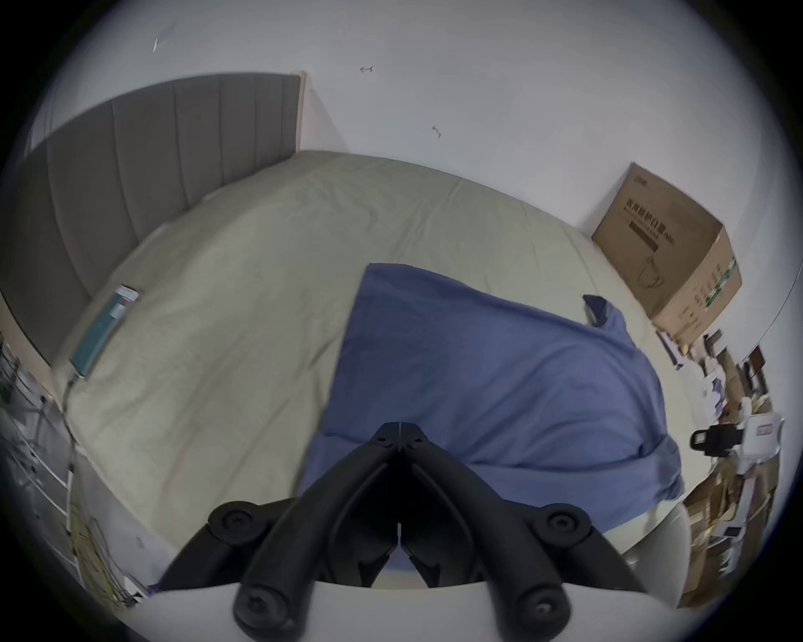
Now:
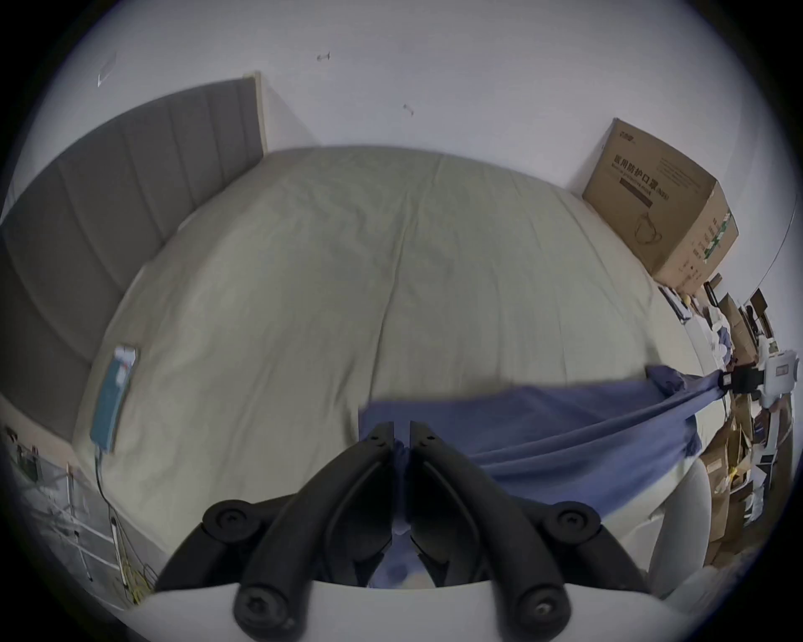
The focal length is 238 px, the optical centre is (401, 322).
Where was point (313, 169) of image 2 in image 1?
[338, 170]
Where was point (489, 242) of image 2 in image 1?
[489, 258]
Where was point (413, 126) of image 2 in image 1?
[438, 147]
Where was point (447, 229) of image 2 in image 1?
[451, 241]
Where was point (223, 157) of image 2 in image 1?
[257, 143]
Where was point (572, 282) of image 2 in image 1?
[566, 308]
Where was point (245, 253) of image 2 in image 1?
[259, 228]
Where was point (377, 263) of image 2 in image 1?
[378, 257]
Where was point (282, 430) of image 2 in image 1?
[253, 382]
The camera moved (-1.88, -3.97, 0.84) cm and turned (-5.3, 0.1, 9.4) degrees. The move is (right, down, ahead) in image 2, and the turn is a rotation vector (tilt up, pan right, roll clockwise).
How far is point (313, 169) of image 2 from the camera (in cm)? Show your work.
In image 1: (338, 170)
Lens distortion: too large to triangulate
Depth by eye ≈ 56.0 cm
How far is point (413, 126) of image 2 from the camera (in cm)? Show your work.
In image 1: (438, 147)
Lens distortion: too large to triangulate
Depth by eye ≈ 71.4 cm
